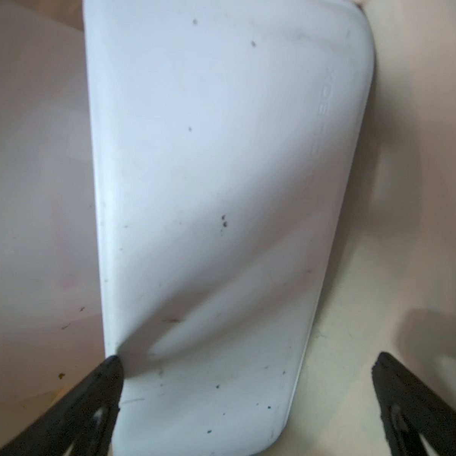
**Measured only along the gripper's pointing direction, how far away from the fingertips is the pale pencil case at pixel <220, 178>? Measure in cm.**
Still 1.7 centimeters.

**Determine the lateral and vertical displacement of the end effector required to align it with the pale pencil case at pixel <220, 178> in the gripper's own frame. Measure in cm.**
1.0 centimeters to the left and 6.3 centimeters up in the tool frame.

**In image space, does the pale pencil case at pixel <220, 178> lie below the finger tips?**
No.

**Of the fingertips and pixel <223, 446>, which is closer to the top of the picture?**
The fingertips are nearer the top of the picture than pixel <223, 446>.

